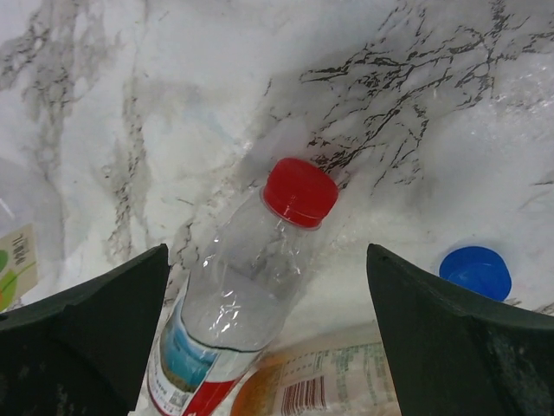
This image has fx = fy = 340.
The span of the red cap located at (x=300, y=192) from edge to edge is 1.2 in.
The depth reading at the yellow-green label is 7.9 in.
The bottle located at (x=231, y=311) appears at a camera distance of 6.3 in.
